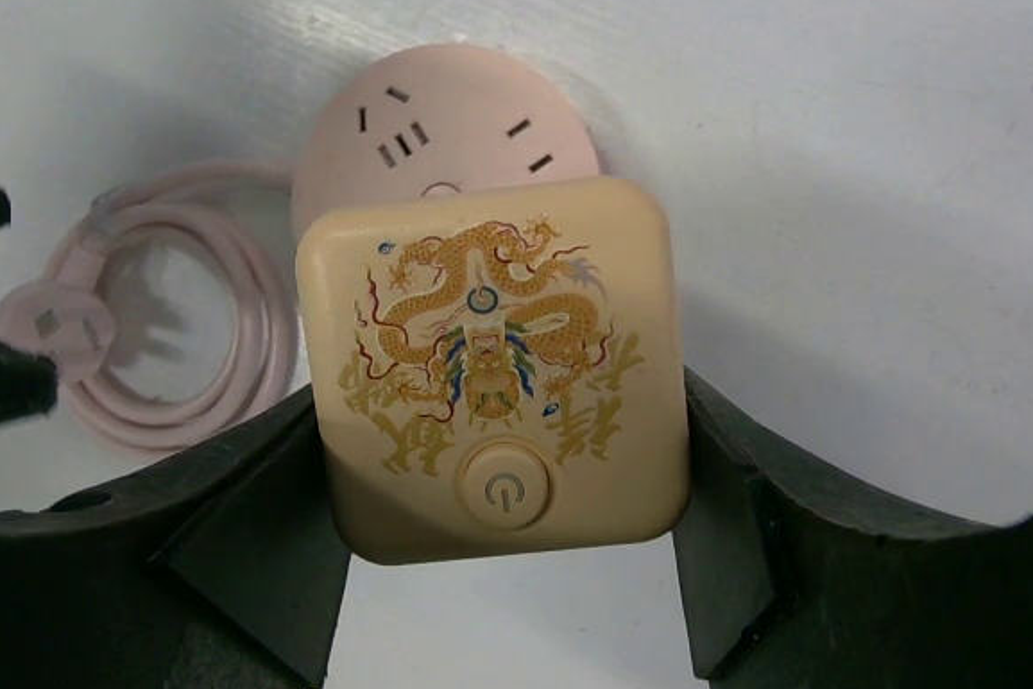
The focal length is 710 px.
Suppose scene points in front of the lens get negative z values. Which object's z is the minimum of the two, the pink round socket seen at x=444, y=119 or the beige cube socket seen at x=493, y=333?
the pink round socket

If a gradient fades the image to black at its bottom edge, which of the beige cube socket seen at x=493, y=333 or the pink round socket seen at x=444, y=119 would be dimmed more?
the beige cube socket

